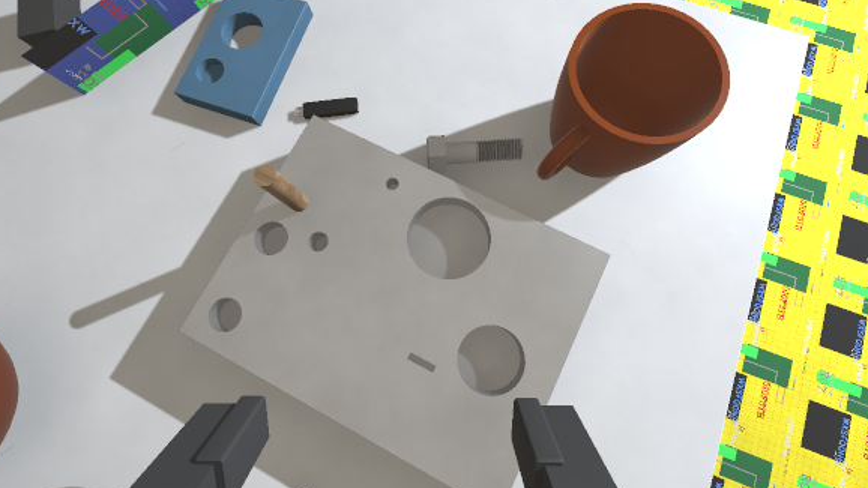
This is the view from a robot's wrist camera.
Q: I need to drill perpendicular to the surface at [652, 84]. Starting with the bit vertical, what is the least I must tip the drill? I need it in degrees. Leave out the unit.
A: 81
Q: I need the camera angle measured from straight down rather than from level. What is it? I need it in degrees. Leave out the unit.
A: 11
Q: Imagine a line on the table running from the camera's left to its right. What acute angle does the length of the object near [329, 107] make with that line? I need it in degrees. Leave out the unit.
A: 6
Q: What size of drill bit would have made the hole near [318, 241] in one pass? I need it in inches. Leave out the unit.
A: 0.5
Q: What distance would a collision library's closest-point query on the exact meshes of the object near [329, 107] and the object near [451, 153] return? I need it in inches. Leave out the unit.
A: 2.4
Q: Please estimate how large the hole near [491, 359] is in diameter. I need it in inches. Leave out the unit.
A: 1.6
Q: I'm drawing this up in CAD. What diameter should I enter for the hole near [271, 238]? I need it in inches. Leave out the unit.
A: 0.9
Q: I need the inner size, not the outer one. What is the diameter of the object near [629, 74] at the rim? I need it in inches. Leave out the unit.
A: 3.2
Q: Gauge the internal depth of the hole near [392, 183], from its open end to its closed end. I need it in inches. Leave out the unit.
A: 0.5
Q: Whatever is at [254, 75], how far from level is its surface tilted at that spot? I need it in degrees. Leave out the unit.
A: 0
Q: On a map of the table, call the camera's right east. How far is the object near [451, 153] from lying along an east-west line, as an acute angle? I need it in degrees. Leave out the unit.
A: 3
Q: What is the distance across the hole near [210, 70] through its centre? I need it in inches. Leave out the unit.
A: 0.9
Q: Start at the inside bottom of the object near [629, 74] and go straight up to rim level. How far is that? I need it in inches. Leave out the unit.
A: 2.8
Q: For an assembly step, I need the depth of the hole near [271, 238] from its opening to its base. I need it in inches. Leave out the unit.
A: 0.5
